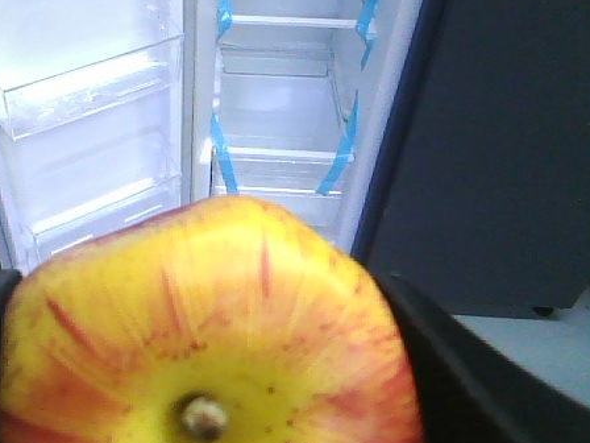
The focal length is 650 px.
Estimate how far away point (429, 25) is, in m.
1.03
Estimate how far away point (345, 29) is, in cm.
146.7
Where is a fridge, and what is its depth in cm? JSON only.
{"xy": [162, 36], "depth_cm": 96.8}
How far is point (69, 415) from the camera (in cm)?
8.9
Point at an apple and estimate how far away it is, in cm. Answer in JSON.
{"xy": [203, 350], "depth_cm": 9.0}
